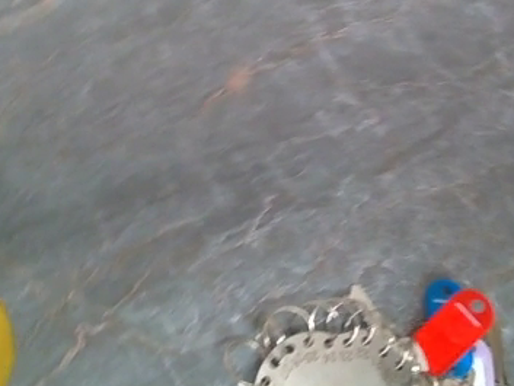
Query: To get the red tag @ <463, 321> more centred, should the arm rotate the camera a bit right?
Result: Yes
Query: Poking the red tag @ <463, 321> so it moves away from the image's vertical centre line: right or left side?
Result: Left
